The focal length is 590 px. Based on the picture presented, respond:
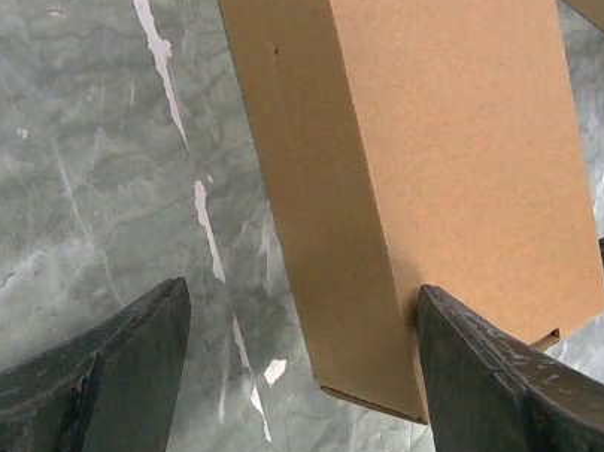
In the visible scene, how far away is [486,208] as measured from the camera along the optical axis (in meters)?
0.164

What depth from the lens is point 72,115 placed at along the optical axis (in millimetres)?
150

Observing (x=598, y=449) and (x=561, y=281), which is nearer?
(x=598, y=449)

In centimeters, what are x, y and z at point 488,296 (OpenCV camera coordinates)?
(5.3, 2.0, 16.4)

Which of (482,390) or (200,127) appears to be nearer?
(482,390)

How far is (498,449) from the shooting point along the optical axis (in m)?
0.087

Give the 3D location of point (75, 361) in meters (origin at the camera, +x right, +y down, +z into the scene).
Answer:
(-0.036, 0.022, 0.094)

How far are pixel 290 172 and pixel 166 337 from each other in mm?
61

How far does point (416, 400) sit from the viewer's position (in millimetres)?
152

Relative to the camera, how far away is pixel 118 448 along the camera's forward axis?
10.1 centimetres

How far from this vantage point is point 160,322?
12.6cm

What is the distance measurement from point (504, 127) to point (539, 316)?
0.058 metres

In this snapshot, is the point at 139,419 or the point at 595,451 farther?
the point at 139,419

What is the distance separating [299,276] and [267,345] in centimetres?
2.4

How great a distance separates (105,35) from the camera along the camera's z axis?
0.157m

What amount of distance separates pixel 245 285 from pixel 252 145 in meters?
0.044

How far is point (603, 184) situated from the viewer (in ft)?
1.075

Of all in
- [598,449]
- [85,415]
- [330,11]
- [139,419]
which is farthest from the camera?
[330,11]

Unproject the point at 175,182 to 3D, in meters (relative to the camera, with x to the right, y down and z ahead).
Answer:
(-0.036, -0.012, 0.167)

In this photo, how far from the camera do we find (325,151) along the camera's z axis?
15.3cm

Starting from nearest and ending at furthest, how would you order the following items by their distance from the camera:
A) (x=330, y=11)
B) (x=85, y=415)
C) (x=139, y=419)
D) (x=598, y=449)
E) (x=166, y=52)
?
(x=598, y=449) → (x=85, y=415) → (x=139, y=419) → (x=330, y=11) → (x=166, y=52)

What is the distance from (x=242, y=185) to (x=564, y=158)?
0.336 ft
